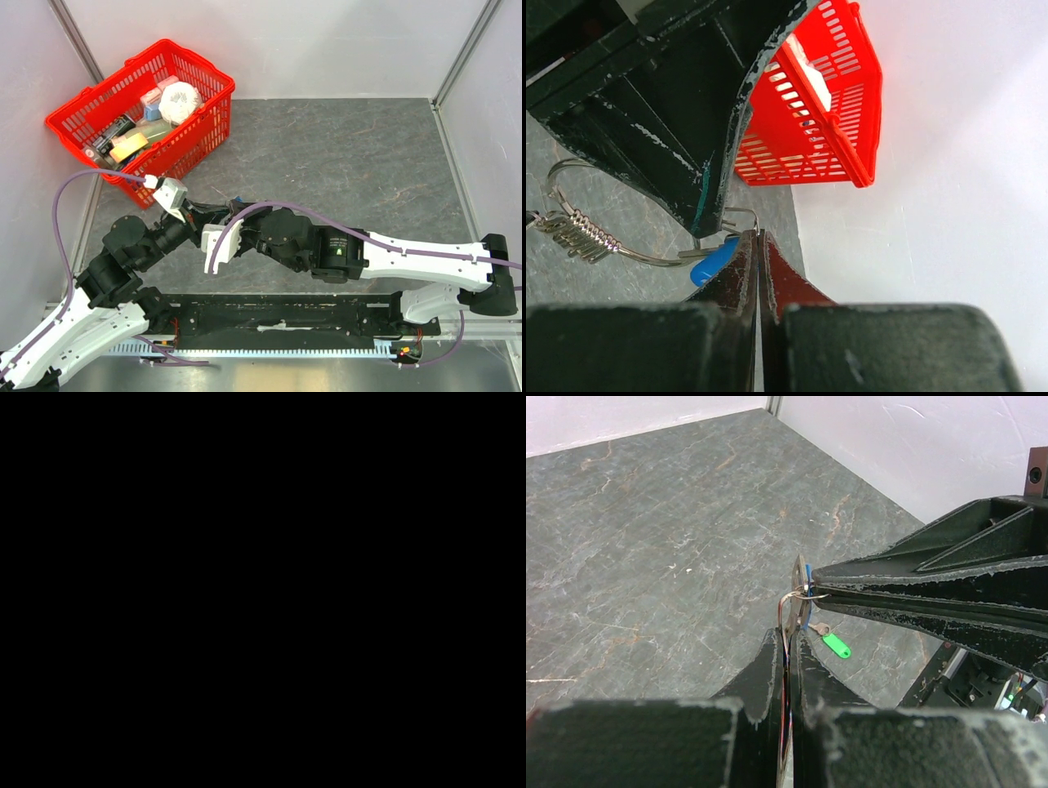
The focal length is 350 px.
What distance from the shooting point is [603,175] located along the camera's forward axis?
1.405 feet

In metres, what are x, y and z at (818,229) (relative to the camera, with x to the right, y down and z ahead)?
(0.071, 0.076, 0.816)

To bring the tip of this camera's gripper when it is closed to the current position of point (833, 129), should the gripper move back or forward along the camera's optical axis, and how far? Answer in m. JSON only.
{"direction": "forward", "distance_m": 0.320}

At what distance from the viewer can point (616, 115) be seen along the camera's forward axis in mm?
111

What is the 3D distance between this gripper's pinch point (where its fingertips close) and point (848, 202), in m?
0.650

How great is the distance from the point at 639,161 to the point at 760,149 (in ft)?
1.470

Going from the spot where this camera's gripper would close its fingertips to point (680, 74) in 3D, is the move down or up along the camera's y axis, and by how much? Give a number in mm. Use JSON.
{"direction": "up", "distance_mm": 54}

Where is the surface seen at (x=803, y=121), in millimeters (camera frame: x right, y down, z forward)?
(22, -103, 487)

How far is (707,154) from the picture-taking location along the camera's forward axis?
4.87 inches

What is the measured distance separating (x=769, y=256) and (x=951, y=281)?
67.9 cm

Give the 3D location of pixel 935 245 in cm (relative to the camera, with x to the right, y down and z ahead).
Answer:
(28.8, 9.6, 70.2)

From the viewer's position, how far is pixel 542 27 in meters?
0.076

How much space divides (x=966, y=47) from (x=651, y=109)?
70.7 centimetres

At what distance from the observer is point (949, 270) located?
2.272 ft

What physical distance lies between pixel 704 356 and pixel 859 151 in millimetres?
592

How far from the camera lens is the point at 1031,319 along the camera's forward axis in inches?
25.01

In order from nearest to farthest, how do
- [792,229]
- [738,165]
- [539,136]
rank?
[539,136]
[738,165]
[792,229]

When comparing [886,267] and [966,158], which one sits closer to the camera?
[966,158]

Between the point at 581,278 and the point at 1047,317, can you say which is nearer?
the point at 581,278

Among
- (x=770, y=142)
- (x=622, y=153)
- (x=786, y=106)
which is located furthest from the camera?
(x=770, y=142)

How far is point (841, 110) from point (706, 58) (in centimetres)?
63.4

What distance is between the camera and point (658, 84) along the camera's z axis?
4.11 inches

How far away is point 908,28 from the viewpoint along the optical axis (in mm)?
706

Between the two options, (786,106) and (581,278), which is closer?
(581,278)

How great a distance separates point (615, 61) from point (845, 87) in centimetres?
70.0

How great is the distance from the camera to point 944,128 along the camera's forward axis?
2.252 feet

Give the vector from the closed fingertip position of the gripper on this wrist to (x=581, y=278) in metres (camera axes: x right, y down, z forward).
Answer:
(-0.222, 0.077, 0.236)
